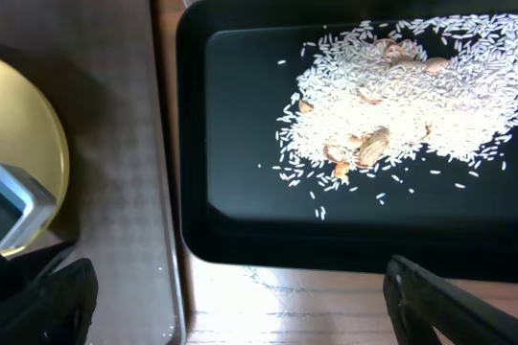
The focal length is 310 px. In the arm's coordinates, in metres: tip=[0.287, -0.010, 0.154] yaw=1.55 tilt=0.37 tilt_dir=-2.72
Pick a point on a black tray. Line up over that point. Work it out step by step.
Black tray: at (465, 231)
Going straight down, the gripper lands at: (267, 194)
Offset right in the image ≈ 0.150 m
Offset up in the image ≈ -0.023 m
Image right, in the arm's axes = (cos(yaw), sin(yaw)) = (cos(1.55), sin(1.55)) = (0.021, 1.000)
Image up, in the arm's axes = (-sin(yaw), cos(yaw)) = (-1.000, 0.021)
Move = offset right * image right + offset up * image up = 0.150 * (0.021, 1.000) + (-0.023) * (-1.000, 0.021) = (0.026, 0.150) m
New position = tip + move = (0.287, -0.010) + (0.026, 0.150) = (0.313, 0.140) m
Length of the move = sqrt(0.026^2 + 0.150^2) = 0.152 m
Lined up before moving (within 0.02 m)? 0.152 >= 0.02, so no
